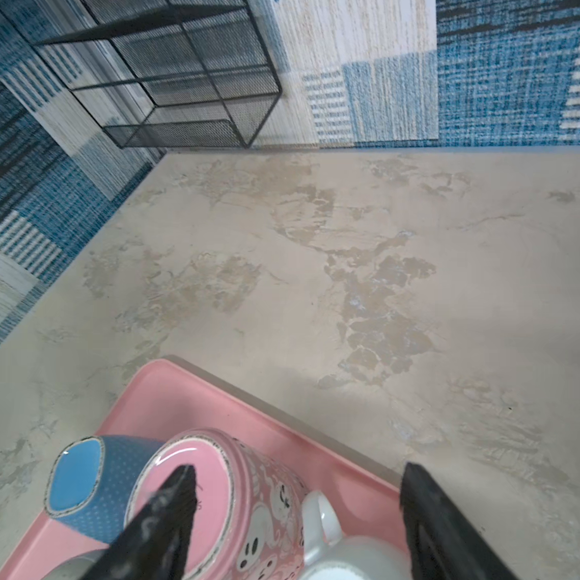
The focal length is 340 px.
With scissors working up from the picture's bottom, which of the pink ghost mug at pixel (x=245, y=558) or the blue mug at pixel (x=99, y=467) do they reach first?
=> the pink ghost mug
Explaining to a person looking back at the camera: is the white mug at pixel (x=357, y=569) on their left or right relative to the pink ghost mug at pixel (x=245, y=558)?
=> left
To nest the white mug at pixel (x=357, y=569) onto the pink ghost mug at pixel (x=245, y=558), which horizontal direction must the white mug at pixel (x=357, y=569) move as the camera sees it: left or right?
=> left
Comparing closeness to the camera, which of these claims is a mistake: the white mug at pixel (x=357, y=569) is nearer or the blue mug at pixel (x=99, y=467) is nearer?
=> the blue mug is nearer
